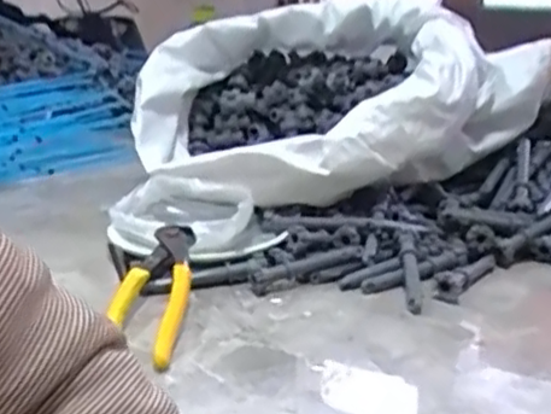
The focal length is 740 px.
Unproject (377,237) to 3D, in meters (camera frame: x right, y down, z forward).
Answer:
(0.084, 0.025, 0.604)

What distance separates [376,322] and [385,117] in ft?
0.61

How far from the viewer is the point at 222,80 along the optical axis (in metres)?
0.84

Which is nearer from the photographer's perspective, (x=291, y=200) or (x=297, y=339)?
(x=297, y=339)

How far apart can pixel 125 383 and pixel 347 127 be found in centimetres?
37.2

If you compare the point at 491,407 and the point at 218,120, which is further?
the point at 218,120

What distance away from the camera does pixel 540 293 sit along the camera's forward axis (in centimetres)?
57.6

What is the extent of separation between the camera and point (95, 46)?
152.0 cm

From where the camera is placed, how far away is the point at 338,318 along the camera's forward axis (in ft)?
1.69

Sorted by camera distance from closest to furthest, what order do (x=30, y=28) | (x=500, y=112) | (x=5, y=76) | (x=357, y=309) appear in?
1. (x=357, y=309)
2. (x=500, y=112)
3. (x=5, y=76)
4. (x=30, y=28)

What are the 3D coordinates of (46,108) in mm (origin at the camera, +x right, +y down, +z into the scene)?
(-372, -160, 1212)

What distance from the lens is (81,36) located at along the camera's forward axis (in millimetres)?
1586

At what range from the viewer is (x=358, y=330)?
0.50 metres

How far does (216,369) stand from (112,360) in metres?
0.15

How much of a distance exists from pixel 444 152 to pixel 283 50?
0.829 feet

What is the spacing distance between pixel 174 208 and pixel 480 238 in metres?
0.27

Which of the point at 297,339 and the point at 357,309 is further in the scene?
the point at 357,309

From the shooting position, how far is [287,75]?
0.87 meters

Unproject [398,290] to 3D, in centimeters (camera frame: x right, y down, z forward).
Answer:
(9.2, 6.2, 55.2)

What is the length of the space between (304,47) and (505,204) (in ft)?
1.05

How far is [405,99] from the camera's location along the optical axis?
63.8 centimetres

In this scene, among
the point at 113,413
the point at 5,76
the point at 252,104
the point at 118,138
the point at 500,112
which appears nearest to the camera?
the point at 113,413

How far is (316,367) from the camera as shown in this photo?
45.1 cm
